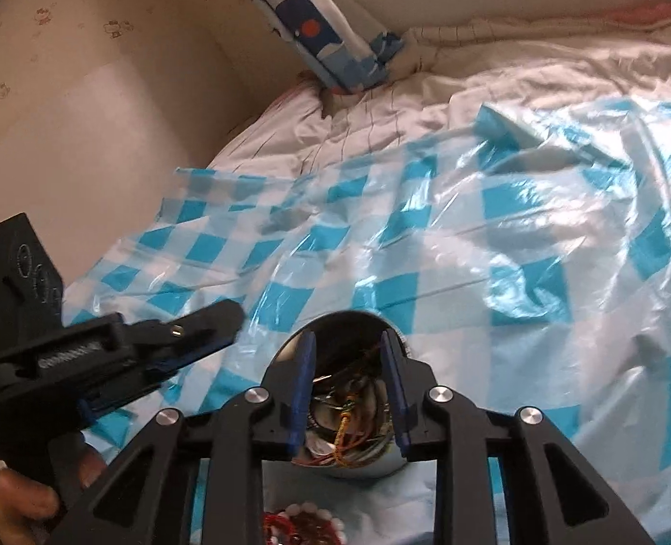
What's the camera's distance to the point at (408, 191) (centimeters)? 34.1
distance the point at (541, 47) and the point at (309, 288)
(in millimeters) 682
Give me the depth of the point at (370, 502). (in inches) 5.2
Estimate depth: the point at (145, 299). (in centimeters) 36.7
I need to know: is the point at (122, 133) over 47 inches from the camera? no
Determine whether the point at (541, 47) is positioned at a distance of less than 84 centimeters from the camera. yes
